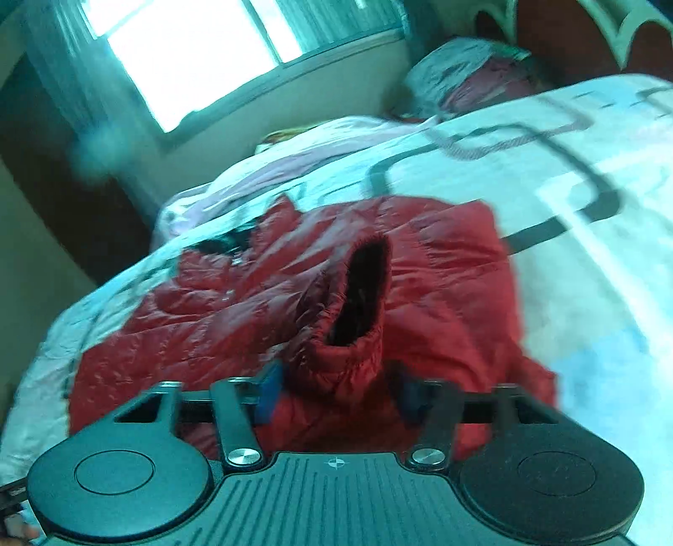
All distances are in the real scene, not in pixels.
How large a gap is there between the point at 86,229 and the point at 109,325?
1911 millimetres

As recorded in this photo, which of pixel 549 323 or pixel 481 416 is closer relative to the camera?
pixel 481 416

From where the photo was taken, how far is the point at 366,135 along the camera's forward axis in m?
0.624

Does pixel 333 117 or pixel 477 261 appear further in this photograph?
pixel 333 117

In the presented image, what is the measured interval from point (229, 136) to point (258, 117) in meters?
0.200

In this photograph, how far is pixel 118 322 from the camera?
0.430 metres

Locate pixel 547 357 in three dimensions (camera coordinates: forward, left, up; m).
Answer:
(0.155, -0.124, -0.040)

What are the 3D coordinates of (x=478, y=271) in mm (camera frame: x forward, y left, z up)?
(194, -92, 12)

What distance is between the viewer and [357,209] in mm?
320

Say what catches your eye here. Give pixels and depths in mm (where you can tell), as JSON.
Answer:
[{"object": "jacket", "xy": [210, 303], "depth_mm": 317}, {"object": "sleeve cuff", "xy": [358, 306]}]

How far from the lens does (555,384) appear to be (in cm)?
13.4

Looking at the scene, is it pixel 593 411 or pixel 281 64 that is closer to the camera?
pixel 593 411

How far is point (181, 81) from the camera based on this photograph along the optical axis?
4.498 feet

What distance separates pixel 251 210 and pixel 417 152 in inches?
10.80

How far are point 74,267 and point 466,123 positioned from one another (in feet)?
8.749

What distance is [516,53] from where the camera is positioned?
2.754 feet

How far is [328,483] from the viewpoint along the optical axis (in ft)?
0.166

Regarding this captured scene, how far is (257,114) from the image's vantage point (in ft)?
4.914
